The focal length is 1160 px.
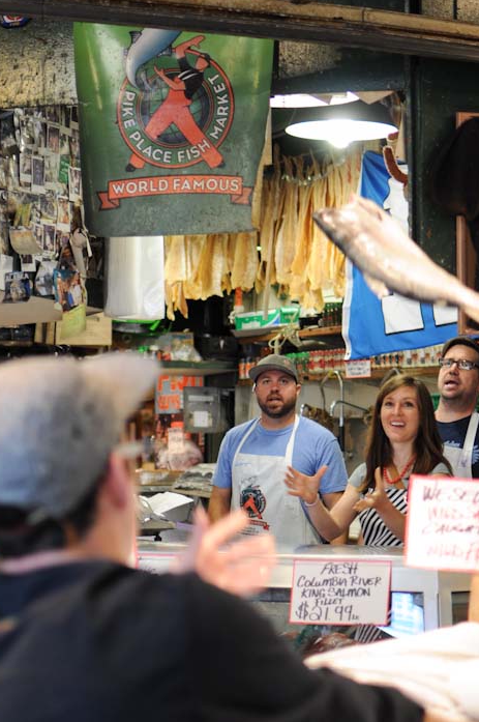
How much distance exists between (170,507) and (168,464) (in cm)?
311

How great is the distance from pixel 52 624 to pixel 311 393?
9.31 metres

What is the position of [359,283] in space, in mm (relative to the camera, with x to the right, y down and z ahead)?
(565, -365, 5451)

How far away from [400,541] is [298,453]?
1.36 metres

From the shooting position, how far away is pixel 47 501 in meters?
1.30

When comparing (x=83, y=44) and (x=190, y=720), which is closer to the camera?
(x=190, y=720)

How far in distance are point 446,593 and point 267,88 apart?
2334 mm

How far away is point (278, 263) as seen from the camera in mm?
6499

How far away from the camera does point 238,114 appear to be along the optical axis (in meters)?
4.56

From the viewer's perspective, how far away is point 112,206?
4.57 m

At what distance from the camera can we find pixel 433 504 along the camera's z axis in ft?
7.79

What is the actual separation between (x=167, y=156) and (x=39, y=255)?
0.90m

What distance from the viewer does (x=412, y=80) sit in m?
4.82

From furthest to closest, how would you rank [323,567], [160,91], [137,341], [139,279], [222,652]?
1. [137,341]
2. [139,279]
3. [160,91]
4. [323,567]
5. [222,652]

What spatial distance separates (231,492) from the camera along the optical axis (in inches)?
213

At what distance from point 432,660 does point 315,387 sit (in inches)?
331

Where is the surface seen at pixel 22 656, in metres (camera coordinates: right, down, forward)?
(-0.23, 0.32, 1.24)

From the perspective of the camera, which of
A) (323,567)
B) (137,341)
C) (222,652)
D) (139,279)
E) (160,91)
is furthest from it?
(137,341)

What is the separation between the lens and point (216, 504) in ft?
17.7

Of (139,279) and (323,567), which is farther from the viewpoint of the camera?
(139,279)

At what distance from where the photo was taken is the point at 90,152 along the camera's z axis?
4.60 metres

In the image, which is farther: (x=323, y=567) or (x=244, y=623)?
(x=323, y=567)

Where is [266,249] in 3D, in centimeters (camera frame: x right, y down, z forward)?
(15, -63, 659)
